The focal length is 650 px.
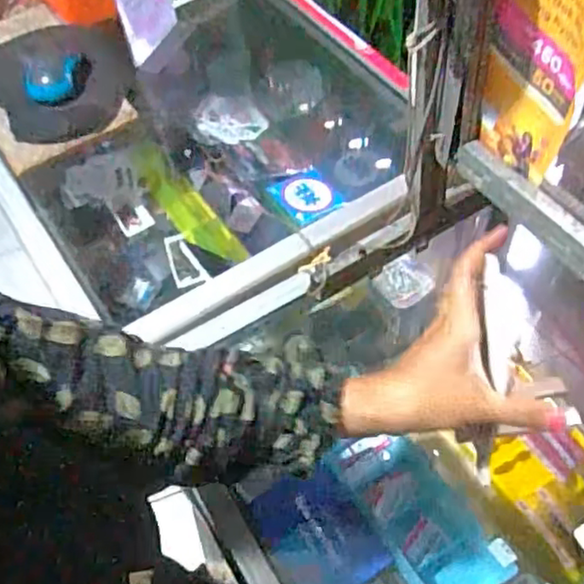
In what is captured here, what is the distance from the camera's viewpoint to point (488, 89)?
1.596ft

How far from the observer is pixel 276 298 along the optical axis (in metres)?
0.66

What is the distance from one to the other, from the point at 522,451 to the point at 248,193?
1.994ft

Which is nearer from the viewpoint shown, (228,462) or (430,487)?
(228,462)

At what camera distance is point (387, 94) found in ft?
2.79

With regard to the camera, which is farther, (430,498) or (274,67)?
(274,67)

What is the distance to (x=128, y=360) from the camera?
0.40m

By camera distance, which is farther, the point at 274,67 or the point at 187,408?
the point at 274,67

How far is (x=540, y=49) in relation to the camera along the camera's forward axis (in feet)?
1.39

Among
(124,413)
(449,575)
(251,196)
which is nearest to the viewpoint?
(124,413)

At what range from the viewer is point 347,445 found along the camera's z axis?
694 millimetres

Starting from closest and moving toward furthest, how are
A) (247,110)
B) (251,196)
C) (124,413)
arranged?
(124,413) < (251,196) < (247,110)

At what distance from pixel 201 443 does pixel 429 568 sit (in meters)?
0.34

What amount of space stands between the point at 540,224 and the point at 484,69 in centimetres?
12.2

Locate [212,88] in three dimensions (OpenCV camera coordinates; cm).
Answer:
(-15.5, -40.0, 131.3)

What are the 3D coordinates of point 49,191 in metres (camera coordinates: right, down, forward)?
(-0.346, -0.142, 0.960)

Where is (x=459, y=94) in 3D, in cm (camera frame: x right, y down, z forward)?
(13.0, -15.2, 50.3)

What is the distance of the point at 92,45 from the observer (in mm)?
879

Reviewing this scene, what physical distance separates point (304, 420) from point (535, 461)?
539 millimetres

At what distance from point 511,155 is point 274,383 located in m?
0.27

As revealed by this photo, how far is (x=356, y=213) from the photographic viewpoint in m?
0.69

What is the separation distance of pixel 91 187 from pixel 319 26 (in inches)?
15.48

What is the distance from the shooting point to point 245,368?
0.41 meters
